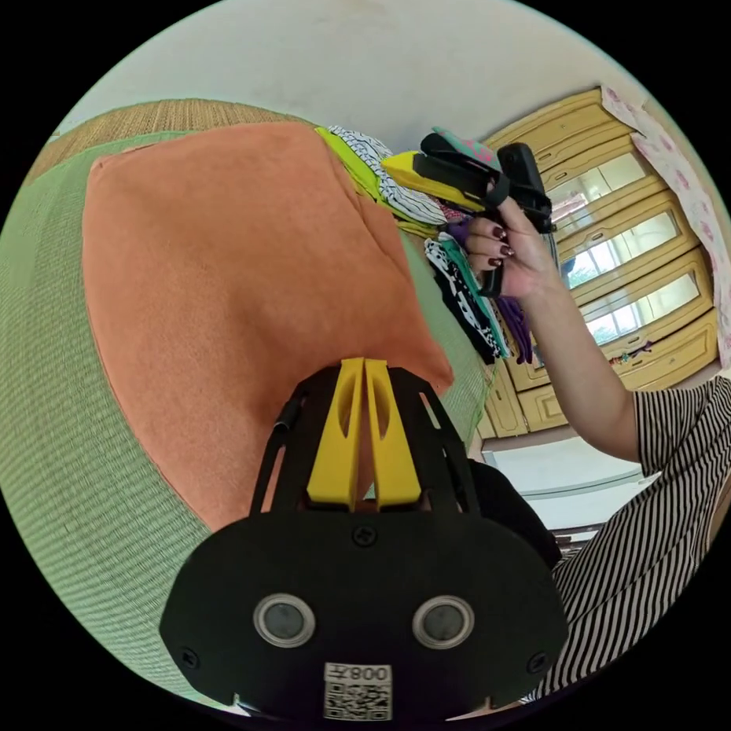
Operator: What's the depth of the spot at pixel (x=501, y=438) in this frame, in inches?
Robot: Estimated at 59.0 inches.
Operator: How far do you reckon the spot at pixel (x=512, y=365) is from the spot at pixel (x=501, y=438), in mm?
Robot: About 648 millimetres.
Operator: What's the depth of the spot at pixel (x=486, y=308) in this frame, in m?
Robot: It's roughly 0.509 metres from the lens.
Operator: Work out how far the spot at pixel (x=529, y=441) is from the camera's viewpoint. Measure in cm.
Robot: 130.2 centimetres.
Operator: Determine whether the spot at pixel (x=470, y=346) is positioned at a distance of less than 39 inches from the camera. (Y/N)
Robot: Y
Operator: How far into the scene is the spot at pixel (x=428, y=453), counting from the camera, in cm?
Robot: It's roughly 7.3 centimetres from the lens.
